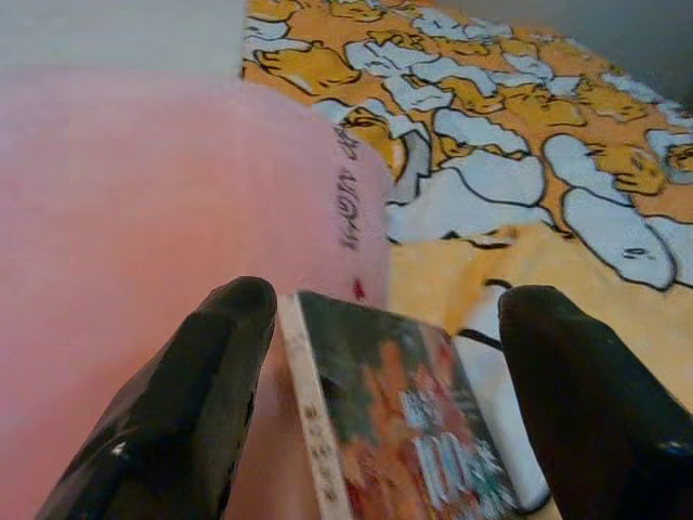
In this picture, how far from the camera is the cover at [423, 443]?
171 mm.
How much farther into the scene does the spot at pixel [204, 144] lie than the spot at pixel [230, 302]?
116 mm.
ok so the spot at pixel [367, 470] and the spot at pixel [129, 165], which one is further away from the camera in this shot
The spot at pixel [129, 165].
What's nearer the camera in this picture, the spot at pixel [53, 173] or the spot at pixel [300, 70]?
The spot at pixel [53, 173].
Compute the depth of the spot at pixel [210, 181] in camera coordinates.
186 mm.
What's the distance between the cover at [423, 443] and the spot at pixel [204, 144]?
160 mm.
